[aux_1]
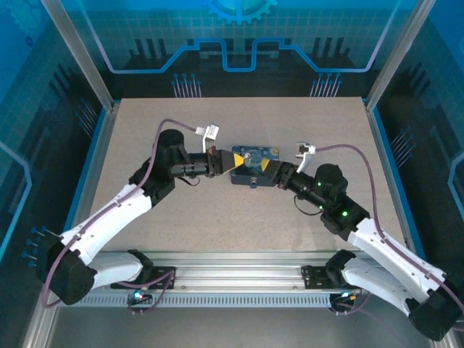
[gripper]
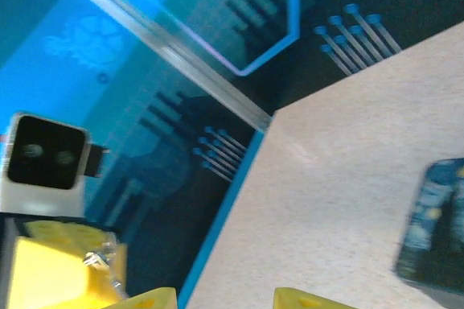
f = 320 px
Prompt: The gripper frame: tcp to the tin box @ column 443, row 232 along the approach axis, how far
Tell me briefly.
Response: Looks like 15.8 cm.

